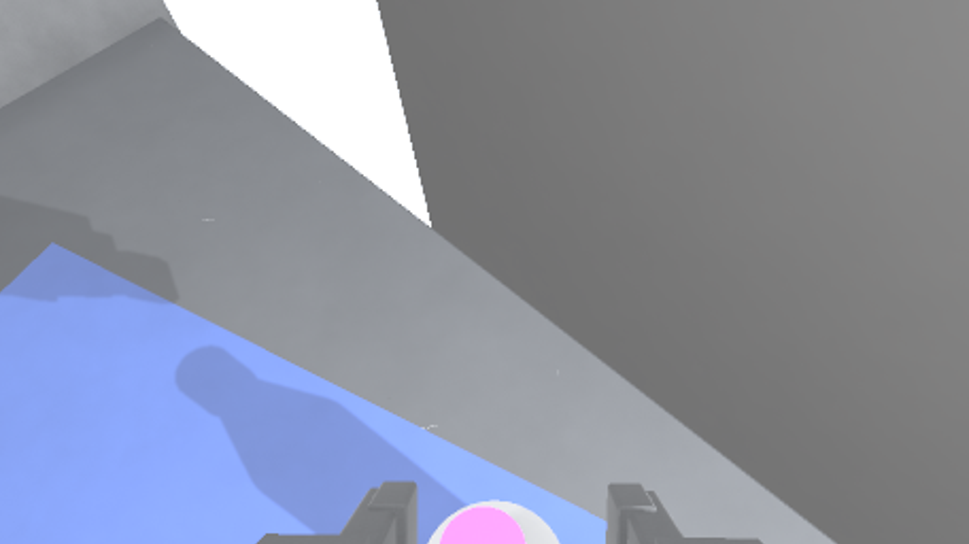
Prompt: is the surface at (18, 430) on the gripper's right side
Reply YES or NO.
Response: NO.

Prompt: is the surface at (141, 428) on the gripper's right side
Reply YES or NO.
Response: NO.

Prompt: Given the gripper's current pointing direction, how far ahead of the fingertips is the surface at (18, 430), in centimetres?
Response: 26.2 centimetres.

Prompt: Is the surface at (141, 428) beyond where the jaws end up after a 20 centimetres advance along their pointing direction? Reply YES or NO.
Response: YES.

